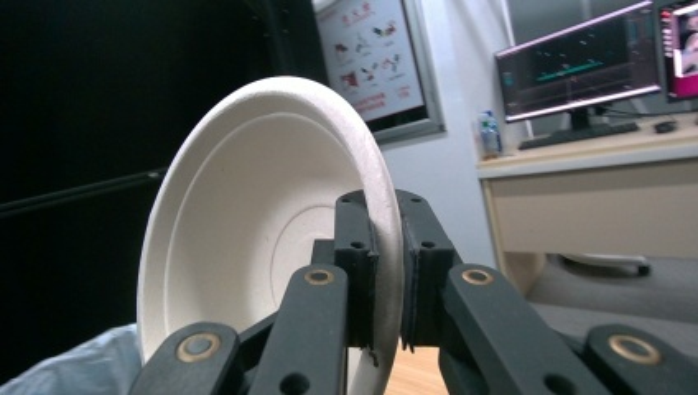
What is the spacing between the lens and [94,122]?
1.221m

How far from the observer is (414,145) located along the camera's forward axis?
66.89 inches

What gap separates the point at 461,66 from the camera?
4.812ft

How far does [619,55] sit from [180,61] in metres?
1.745

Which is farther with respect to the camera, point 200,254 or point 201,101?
point 201,101

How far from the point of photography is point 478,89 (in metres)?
1.568

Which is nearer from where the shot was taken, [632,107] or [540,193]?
[540,193]

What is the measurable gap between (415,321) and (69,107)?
147.3 centimetres

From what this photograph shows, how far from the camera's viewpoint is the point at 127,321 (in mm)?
1291

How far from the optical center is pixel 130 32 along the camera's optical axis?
1.308m

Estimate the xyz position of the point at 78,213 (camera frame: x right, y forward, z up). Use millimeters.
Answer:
(-900, 1184, -54)

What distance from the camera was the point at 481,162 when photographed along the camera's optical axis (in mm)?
1541

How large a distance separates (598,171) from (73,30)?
73.29 inches

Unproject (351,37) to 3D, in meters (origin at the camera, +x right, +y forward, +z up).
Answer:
(0.016, 1.706, 0.766)

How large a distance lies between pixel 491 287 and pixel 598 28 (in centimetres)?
179.4

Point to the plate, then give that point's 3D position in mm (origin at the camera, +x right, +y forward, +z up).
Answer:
(247, 247), at (-57, 204, -29)

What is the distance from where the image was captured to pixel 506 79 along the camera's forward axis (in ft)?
5.553

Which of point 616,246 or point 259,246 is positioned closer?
point 259,246
